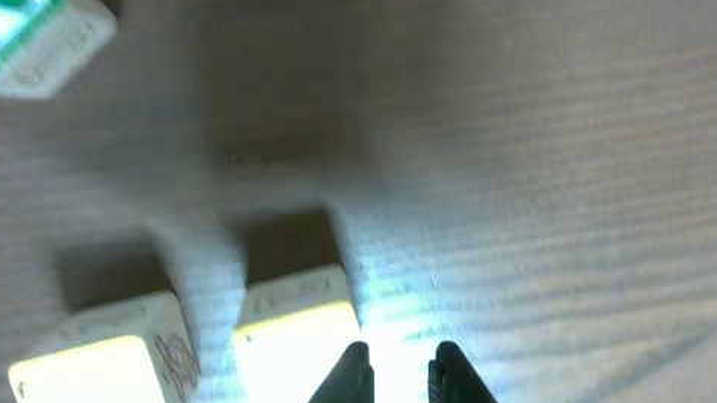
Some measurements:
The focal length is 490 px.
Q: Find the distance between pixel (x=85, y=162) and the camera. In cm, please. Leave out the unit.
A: 13.8
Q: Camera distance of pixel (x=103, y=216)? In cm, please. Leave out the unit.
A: 14.1
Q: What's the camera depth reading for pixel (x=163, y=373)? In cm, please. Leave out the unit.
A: 12.4
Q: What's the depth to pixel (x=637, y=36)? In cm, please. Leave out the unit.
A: 14.9
